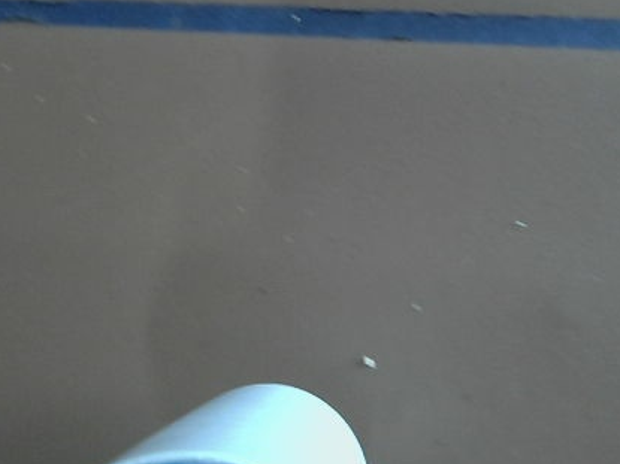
<question>Is the distance from the camera to point 233,399 smaller than the distance from the camera to point 590,264?
A: No B: Yes</question>
<answer>B</answer>
<question>Is the distance from the camera to point 242,400 smaller than the distance from the camera to point 590,452?
A: Yes B: No</question>
<answer>A</answer>
<question>Say the depth of point 38,242.
A: 709 mm B: 413 mm C: 1215 mm D: 241 mm</question>
<answer>D</answer>
<question>Give the depth of point 587,118 relative to the camera.
A: 453 mm B: 218 mm</question>
<answer>B</answer>
<question>Point 233,399 to point 590,452, how far?
A: 69 mm B: 188 mm C: 114 mm D: 42 mm</question>
<answer>C</answer>
<question>Report the depth value at point 105,138.
A: 125 mm B: 239 mm C: 34 mm D: 65 mm</question>
<answer>B</answer>
